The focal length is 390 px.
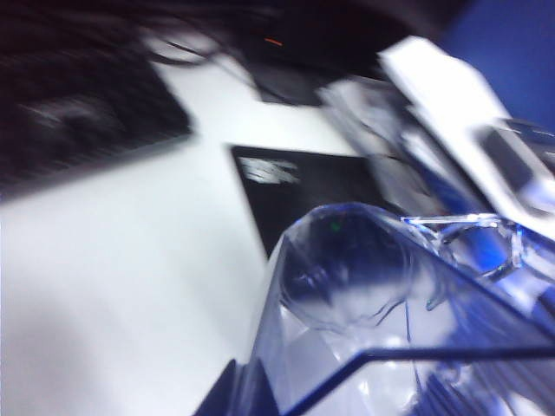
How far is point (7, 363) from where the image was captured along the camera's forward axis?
0.845ft

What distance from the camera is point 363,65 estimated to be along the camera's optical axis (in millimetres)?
681

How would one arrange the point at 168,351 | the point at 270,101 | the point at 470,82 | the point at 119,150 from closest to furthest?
the point at 168,351
the point at 119,150
the point at 270,101
the point at 470,82

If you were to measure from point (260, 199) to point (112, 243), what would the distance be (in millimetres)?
175

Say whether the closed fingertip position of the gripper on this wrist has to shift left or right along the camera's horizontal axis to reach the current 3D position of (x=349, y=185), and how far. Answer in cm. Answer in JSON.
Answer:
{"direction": "right", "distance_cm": 10.2}

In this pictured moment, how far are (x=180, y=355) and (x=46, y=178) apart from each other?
0.177 m

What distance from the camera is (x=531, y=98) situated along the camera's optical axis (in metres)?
0.632

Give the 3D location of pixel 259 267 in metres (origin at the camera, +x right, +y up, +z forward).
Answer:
(-0.026, -0.060, 0.407)

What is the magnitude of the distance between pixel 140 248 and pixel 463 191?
1.390 feet

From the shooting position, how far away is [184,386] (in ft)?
1.006

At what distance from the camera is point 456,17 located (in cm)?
66.0

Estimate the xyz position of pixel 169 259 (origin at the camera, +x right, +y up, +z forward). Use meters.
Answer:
(-0.105, -0.046, 0.359)

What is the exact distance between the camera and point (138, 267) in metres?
0.340

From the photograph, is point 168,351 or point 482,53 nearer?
point 168,351

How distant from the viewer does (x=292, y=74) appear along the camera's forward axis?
646 millimetres

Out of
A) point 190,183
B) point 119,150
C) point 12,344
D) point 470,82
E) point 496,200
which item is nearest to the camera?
point 12,344

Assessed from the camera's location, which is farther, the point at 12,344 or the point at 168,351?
the point at 168,351

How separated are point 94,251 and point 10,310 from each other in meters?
0.072

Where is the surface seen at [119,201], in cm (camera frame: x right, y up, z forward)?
(-15.3, 0.7, 36.5)

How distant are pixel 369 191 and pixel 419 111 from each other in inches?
5.16

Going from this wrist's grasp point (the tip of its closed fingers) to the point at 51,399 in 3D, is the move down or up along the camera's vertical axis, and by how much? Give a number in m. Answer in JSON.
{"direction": "down", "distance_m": 0.088}

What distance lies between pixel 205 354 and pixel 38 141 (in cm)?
21.8

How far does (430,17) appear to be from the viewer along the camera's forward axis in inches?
24.69

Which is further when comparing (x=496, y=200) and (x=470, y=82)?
(x=470, y=82)

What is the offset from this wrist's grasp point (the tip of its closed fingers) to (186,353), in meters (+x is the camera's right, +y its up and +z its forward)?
(-0.070, -0.079, 0.226)

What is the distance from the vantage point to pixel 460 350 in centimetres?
15.5

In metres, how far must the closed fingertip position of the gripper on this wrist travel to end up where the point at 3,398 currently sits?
0.241
